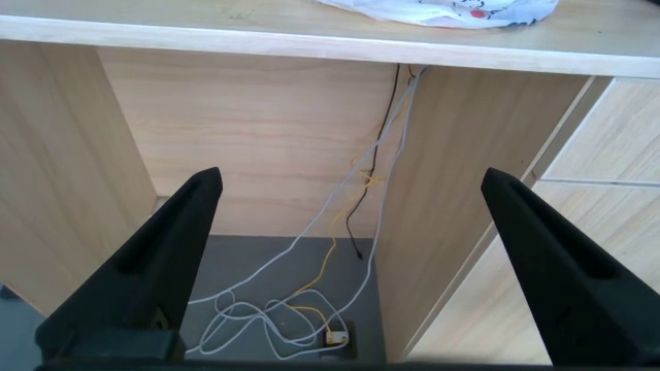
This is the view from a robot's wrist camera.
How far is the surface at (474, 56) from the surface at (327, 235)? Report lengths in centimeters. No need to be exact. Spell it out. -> One hundred three centimetres.
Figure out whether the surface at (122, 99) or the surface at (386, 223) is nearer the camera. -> The surface at (122, 99).
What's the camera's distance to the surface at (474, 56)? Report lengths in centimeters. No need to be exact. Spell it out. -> Twenty-eight centimetres.
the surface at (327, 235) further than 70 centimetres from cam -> Yep.
